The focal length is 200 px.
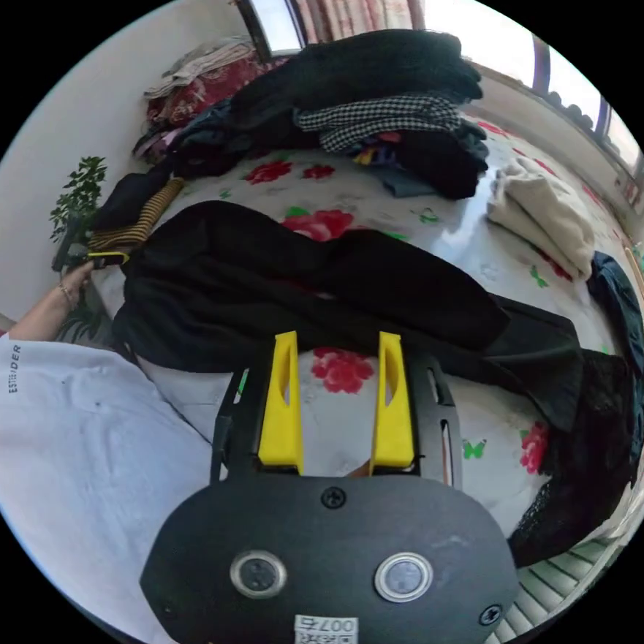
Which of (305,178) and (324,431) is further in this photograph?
(305,178)

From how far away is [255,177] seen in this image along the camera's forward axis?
61.6 centimetres

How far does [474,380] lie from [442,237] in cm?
30.3

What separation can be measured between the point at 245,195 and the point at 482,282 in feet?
2.276

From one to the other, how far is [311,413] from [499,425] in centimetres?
32.0

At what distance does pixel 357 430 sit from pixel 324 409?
60mm

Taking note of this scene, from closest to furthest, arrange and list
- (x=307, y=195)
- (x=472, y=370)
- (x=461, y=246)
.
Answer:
(x=472, y=370) → (x=461, y=246) → (x=307, y=195)

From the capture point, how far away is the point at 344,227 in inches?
17.05

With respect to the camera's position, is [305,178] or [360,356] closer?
[360,356]

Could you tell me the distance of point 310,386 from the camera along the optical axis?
1.023 ft

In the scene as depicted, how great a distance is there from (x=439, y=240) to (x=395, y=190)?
0.591 ft

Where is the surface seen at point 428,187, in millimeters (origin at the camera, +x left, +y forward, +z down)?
(-279, 436, -361)

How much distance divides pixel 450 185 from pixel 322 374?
54.1 cm

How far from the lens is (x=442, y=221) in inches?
15.93

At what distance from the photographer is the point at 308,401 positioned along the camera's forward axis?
0.303 m

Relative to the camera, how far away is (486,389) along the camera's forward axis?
0.259 m

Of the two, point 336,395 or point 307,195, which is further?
point 307,195

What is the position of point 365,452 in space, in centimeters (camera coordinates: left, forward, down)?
(-6.4, 26.0, 19.2)

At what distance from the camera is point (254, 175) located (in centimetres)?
62.4

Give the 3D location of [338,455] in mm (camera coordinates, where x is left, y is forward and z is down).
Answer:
(-25, 265, 198)

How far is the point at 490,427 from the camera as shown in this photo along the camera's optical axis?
0.236 meters

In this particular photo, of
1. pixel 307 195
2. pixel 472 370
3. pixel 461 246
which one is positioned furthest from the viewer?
pixel 307 195

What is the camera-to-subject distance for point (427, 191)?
0.441 metres
